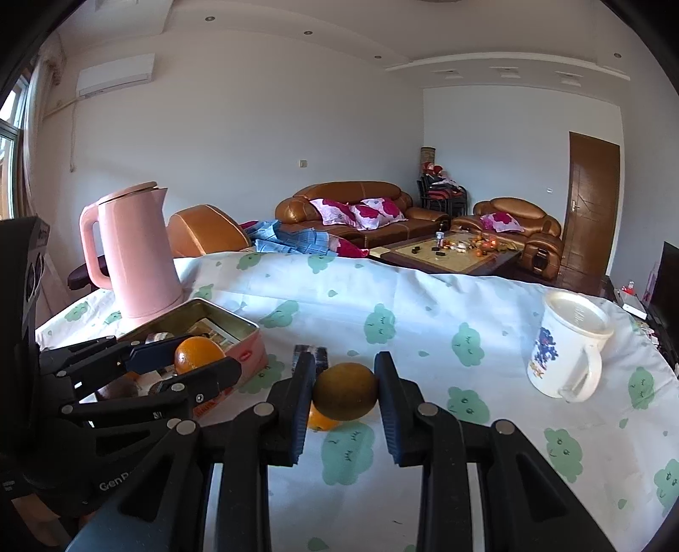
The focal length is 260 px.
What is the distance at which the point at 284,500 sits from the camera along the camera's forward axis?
0.142 m

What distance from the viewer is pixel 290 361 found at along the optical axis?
0.969ft

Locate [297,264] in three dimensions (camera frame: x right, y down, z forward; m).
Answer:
(-0.074, -0.046, 0.425)

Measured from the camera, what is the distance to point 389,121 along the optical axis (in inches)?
131.80

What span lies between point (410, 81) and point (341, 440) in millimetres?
5001

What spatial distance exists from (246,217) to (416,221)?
6.685ft

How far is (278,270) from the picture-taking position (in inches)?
16.85

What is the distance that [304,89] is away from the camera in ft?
7.774

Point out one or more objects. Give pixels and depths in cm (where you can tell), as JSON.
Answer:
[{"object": "white mug", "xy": [565, 348]}, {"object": "brownish-green fruit", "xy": [346, 390], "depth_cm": 10.1}, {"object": "wooden door", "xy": [592, 199]}, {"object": "low coffee table", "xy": [450, 255], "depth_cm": 167.2}]

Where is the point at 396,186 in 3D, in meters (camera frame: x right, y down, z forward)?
(0.782, -1.548, 3.536)

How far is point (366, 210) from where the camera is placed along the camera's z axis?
273.9 cm

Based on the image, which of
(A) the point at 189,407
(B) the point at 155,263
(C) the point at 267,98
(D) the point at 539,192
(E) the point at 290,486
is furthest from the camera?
(D) the point at 539,192

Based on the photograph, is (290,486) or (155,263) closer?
(290,486)

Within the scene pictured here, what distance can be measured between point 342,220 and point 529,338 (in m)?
2.306

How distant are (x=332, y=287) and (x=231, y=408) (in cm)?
23.1

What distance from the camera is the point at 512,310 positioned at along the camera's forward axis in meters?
0.309

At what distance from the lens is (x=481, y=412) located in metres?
0.211

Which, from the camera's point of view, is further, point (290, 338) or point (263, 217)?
point (263, 217)
